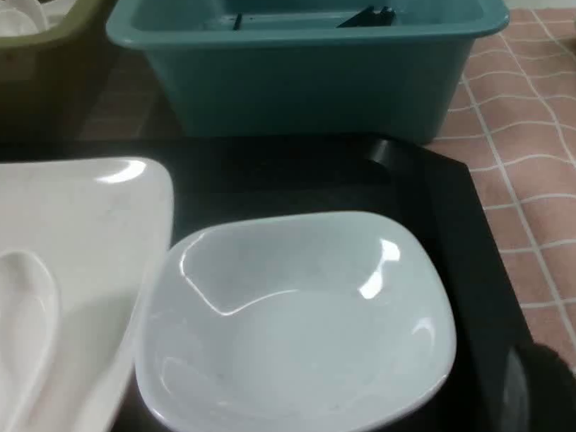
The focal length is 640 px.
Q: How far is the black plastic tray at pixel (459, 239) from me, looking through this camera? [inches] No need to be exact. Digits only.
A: 12
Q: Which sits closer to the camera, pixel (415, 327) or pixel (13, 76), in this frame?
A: pixel (415, 327)
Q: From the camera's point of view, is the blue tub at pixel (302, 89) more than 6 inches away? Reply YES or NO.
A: YES
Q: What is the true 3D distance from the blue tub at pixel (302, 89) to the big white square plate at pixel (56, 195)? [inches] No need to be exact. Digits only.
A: 6
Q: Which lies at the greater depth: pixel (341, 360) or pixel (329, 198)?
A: pixel (329, 198)
